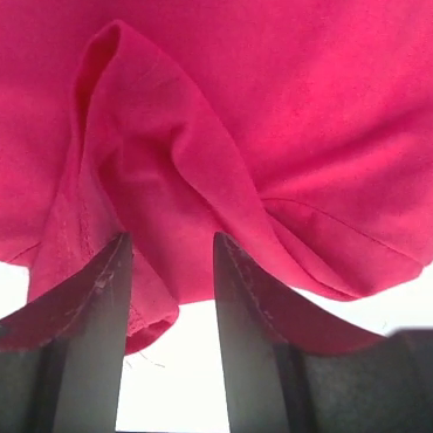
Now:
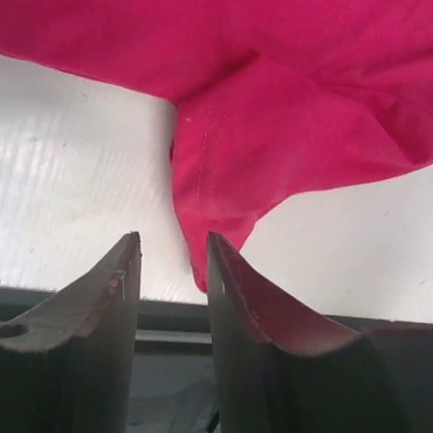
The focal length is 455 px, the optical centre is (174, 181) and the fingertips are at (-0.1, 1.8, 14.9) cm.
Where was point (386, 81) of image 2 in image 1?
[291, 189]
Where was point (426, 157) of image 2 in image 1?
[370, 285]
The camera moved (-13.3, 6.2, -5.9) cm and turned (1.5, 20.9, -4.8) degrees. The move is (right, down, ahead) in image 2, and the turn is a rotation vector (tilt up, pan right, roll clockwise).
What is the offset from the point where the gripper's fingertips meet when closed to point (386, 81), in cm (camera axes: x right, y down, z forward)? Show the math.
Match in image 1: (291, 189)
Lens distortion: small
With the camera's turn undone = (291, 189) rotated by (-1.5, -20.9, 4.8) degrees = (121, 203)
Disparity in x = 121 - 386 = -265 px
Pixels from centre = 121 - 174 = -53 px
Depth = (focal length * move right - pixels from centre * move ahead) / disparity = (455 * (-13.3) - (-53) * (-5.9)) / (-265) = (-6051.5 - 312.7) / (-265) = -6364.2 / (-265) = 24.0 cm
Right of the camera = (x - centre x) * depth / focal length = (386 - 174) * 24.0 / 455 = 11.2 cm
Down from the camera = (y - centre y) * depth / focal length = (81 - 181) * 24.0 / 455 = -5.3 cm
Offset = (right, down, depth) - fingertips = (11.2, -5.3, 24.0) - (-0.1, 1.8, 14.9) = (11.3, -7.1, 9.1) cm
Is that point where the fingertips would close? no
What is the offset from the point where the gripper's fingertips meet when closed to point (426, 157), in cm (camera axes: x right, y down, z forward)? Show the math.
Match in image 1: (370, 285)
Lens distortion: small
With the camera's turn undone = (370, 285) rotated by (-1.5, -20.9, 4.8) degrees = (185, 297)
Disparity in x = 185 - 426 = -241 px
Pixels from centre = 185 - 174 = 11 px
Depth = (focal length * move right - pixels from centre * move ahead) / disparity = (455 * (-13.3) - 11 * (-5.9)) / (-241) = (-6051.5 - (-64.9)) / (-241) = -5986.6 / (-241) = 24.8 cm
Right of the camera = (x - centre x) * depth / focal length = (426 - 174) * 24.8 / 455 = 13.7 cm
Down from the camera = (y - centre y) * depth / focal length = (157 - 181) * 24.8 / 455 = -1.3 cm
Offset = (right, down, depth) - fingertips = (13.7, -1.3, 24.8) - (-0.1, 1.8, 14.9) = (13.8, -3.1, 9.9) cm
Is that point where the fingertips would close? no
